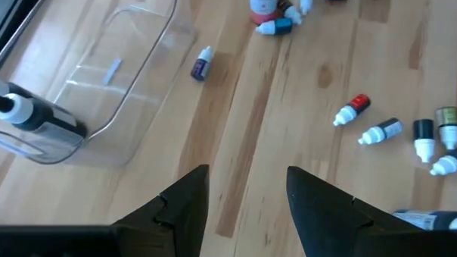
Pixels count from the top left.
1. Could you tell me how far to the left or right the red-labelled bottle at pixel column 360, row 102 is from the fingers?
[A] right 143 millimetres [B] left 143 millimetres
A
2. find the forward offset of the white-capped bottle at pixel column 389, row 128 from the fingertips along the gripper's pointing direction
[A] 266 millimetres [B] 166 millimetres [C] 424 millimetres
B
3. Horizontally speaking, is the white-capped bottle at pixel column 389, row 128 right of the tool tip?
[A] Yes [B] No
A
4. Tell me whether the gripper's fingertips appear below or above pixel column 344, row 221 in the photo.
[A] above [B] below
A
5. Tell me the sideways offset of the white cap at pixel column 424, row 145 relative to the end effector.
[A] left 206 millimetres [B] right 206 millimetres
B
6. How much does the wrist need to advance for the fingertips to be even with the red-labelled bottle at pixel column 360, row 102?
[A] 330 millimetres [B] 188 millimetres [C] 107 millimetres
B
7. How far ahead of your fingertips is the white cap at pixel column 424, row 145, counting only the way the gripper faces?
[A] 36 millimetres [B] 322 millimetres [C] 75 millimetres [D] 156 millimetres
D
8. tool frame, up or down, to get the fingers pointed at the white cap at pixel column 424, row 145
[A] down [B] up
A
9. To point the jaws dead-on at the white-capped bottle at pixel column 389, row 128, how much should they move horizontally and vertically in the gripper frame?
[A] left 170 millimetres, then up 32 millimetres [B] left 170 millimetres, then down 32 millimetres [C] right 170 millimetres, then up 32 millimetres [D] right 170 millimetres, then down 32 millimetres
D
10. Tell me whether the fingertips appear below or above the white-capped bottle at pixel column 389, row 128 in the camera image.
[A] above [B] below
B
